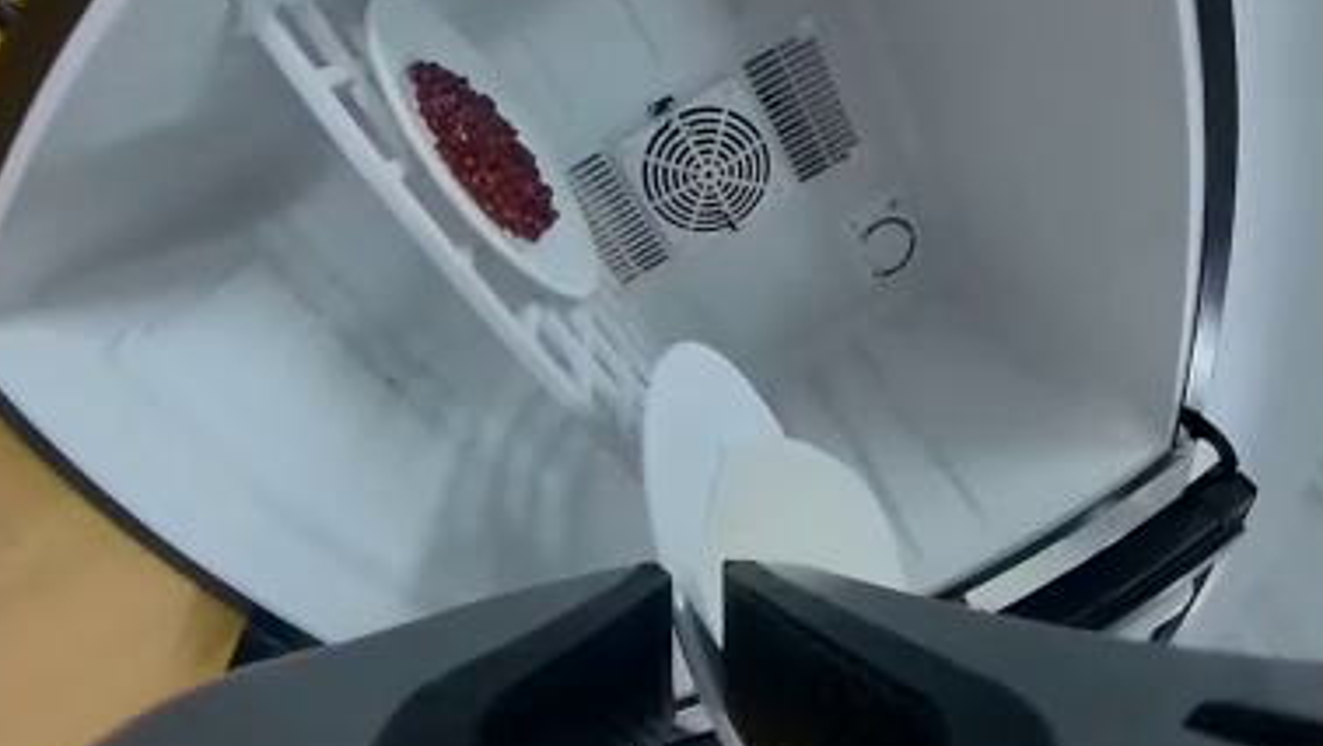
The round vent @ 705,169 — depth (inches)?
12.6 in
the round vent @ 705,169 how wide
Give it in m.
0.078 m
